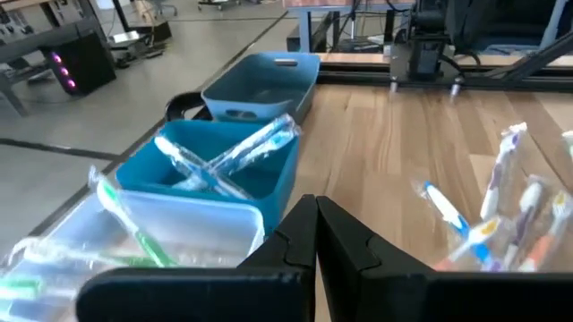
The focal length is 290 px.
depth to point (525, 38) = 1.52 m
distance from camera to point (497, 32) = 1.55 m
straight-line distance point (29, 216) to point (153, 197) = 1.92 m
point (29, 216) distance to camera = 1.63 m
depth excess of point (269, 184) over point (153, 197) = 0.09 m
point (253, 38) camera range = 3.97 m
